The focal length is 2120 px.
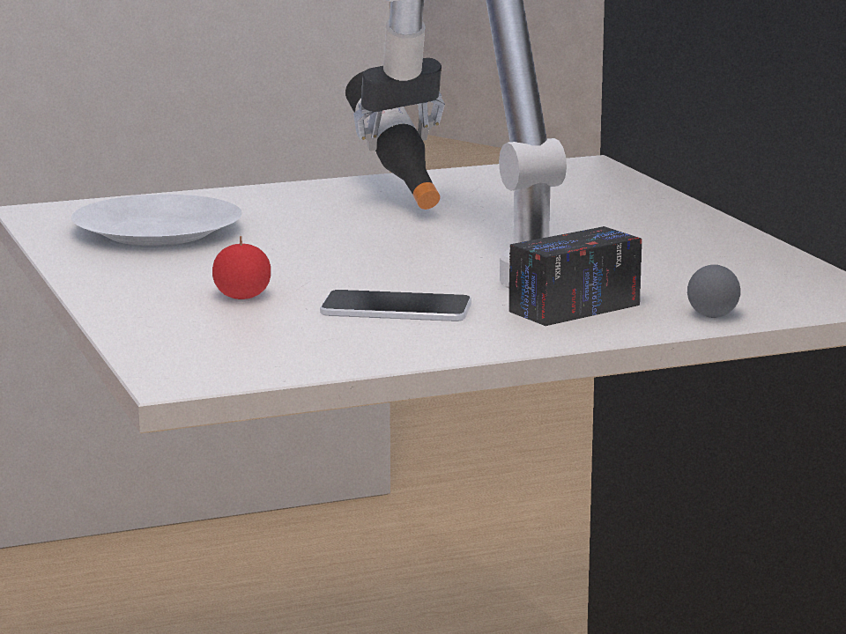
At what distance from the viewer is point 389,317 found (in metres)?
2.259

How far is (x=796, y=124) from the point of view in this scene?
2.509m

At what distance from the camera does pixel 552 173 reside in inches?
91.81

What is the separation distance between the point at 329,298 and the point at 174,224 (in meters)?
0.391

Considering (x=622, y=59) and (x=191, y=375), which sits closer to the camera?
(x=191, y=375)

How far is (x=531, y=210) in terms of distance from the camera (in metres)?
2.342

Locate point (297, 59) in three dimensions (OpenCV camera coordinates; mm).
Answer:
(-213, -437, 3585)

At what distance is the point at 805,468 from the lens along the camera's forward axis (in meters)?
2.573

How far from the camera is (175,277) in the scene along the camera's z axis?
7.905 feet

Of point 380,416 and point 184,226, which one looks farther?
point 380,416

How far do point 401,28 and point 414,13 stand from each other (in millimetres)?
27

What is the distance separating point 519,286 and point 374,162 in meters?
1.460

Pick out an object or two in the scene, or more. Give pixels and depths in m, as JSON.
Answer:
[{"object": "ball", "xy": [714, 291], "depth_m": 2.233}, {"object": "plate", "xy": [156, 218], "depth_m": 2.649}]

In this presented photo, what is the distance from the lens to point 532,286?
224.1 cm

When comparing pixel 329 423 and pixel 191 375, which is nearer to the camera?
pixel 191 375

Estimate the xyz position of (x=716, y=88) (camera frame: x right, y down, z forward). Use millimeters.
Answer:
(373, -290, 2683)

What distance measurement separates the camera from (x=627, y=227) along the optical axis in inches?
103.45

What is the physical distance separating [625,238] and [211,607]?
1.383 metres
